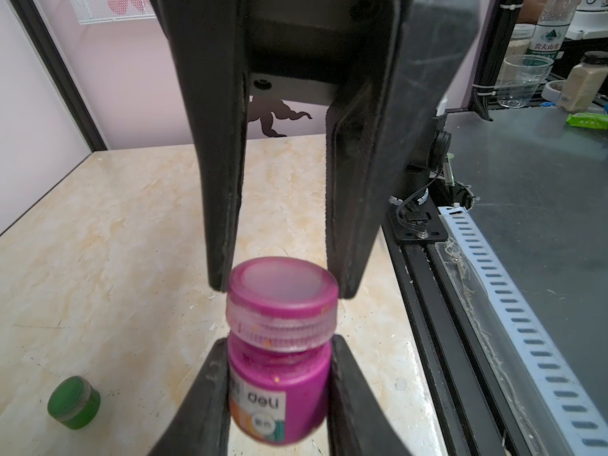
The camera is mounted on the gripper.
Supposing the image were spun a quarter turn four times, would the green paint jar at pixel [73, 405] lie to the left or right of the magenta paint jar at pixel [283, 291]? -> left
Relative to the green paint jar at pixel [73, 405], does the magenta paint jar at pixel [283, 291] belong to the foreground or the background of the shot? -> the foreground
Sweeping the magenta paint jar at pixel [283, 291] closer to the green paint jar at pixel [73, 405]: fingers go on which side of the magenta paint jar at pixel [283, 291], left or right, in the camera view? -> right
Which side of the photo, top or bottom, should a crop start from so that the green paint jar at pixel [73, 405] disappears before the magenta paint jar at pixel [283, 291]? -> bottom
